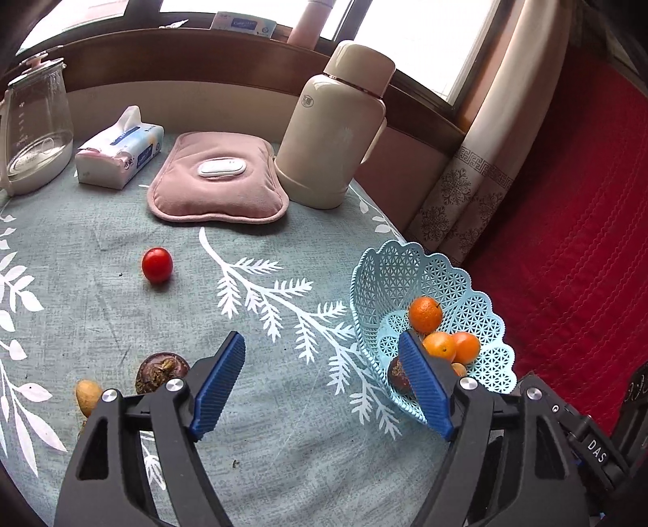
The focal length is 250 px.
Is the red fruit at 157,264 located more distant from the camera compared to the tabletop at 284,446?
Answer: Yes.
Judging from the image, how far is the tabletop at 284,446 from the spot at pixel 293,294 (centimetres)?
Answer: Best guess: 13.8 cm.
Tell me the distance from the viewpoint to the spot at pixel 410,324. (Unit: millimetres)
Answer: Maybe 257 mm.
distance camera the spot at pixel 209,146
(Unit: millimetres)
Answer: Roughly 296 mm from the viewpoint.
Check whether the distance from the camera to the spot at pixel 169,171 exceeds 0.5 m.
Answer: No.
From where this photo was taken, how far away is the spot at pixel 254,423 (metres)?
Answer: The camera is 0.143 m from the spot at pixel 254,423.
